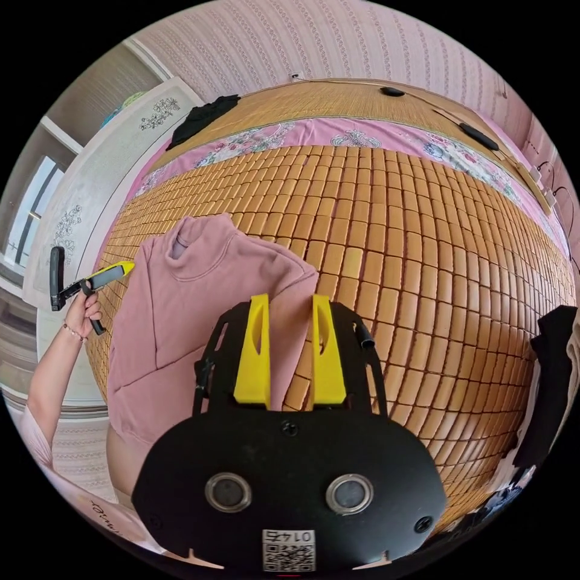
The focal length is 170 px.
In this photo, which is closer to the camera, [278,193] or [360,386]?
[360,386]

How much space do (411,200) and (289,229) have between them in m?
0.178

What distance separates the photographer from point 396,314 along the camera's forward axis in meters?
0.155

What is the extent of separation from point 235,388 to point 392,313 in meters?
0.160

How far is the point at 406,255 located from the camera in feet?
0.540

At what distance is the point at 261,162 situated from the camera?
27.5 cm

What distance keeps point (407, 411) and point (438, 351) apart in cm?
7.0

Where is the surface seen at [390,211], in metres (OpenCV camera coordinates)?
(0.127, -0.109, 0.181)

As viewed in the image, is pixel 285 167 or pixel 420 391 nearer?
pixel 420 391

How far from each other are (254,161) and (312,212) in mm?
216

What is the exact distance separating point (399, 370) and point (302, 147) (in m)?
0.397

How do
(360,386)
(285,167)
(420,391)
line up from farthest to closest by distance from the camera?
(285,167) > (420,391) > (360,386)

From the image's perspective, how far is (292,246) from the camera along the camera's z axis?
8.09 inches

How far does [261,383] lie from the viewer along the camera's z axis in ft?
0.208

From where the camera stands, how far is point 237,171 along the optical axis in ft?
0.952

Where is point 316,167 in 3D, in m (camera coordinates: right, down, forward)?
(0.041, -0.214, 0.234)

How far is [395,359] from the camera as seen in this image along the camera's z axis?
145mm

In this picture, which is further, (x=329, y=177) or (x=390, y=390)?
(x=329, y=177)

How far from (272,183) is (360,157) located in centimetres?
16.1

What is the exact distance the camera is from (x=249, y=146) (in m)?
0.320

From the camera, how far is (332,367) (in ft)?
0.228

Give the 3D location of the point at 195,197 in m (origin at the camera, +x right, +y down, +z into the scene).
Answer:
(-0.223, -0.227, 0.315)

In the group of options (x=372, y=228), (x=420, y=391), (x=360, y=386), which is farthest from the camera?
(x=372, y=228)
